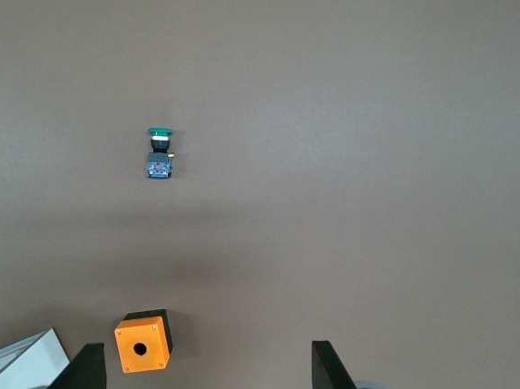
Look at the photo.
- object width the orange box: 8.2 cm
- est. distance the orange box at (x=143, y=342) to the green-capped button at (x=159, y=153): 30.3 cm
